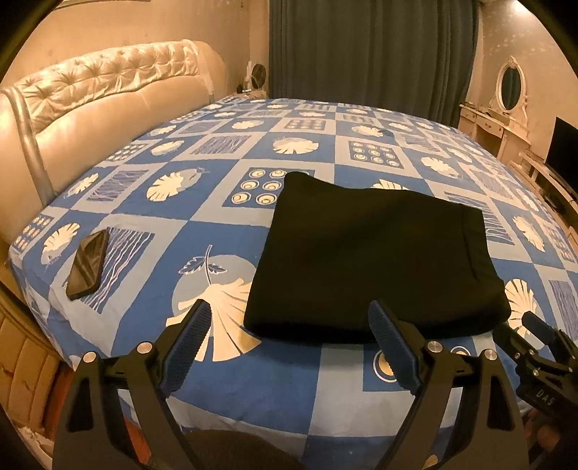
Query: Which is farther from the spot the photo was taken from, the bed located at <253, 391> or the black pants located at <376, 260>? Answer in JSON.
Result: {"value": "black pants"}
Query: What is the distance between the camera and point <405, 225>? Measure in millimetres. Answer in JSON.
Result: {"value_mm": 229}
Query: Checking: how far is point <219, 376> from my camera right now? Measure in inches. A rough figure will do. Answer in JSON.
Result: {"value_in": 6}
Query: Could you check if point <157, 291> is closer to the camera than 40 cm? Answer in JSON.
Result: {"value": true}
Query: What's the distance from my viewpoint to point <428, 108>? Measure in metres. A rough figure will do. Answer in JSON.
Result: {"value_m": 2.14}
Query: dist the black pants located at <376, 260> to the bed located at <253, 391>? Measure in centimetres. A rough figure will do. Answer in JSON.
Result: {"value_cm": 16}
